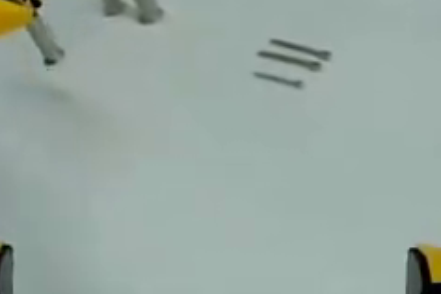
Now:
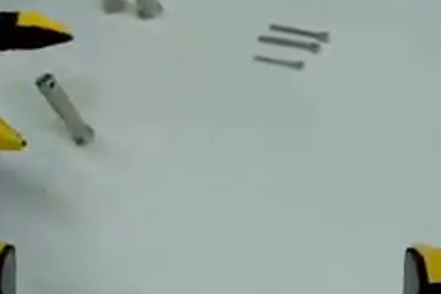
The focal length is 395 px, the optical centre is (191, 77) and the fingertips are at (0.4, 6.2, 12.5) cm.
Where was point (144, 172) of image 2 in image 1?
[139, 181]
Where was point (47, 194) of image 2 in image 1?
[43, 193]
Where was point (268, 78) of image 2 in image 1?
[268, 94]
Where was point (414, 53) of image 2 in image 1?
[417, 74]
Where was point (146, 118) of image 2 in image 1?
[142, 126]
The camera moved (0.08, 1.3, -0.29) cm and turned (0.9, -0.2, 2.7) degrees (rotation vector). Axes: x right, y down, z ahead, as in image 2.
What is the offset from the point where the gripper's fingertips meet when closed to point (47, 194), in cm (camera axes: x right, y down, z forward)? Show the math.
Match in image 1: (43, 193)
Lens distortion: too large to triangulate
Estimated depth ≈ 26.2 cm
Right of the camera ≈ -10.4 cm
Down from the camera ≈ 8.4 cm
From the fingertips = (right, down, depth) − fingertips = (-10.4, 8.4, 26.2) − (0.4, 6.2, 12.5) = (-10.8, 2.2, 13.7) cm
Between the fingers? no
